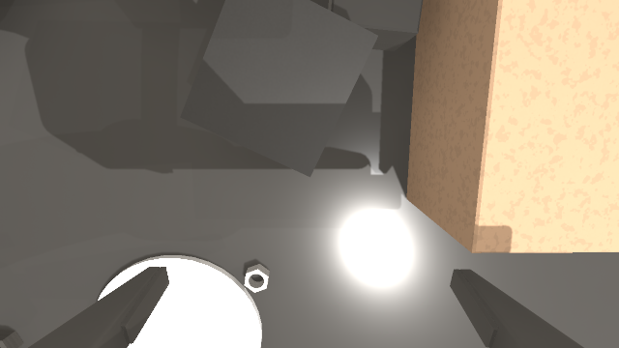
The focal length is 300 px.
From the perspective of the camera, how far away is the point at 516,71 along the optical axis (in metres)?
0.090

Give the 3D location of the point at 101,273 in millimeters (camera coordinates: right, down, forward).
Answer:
(-122, 58, 177)

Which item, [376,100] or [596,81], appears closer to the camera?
[596,81]

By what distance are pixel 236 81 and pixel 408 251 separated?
136 millimetres

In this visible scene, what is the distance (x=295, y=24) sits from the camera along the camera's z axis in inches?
3.75

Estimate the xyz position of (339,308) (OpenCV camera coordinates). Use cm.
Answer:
(1.8, 8.2, 18.3)

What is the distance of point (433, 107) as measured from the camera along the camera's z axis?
0.132m

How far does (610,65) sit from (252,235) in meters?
0.163

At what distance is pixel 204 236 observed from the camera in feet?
0.569

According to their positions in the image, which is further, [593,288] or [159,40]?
[593,288]

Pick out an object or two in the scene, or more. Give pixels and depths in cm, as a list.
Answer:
- coaster [195, 306]: 17.7 cm
- box [517, 124]: 9.3 cm
- nut [256, 284]: 17.6 cm

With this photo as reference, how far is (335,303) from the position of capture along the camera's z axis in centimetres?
18.2

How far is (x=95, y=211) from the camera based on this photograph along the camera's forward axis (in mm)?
170

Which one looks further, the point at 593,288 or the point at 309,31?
the point at 593,288

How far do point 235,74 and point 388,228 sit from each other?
4.75 inches

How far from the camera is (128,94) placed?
0.158 meters

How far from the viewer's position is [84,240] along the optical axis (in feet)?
0.568

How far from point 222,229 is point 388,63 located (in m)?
0.128
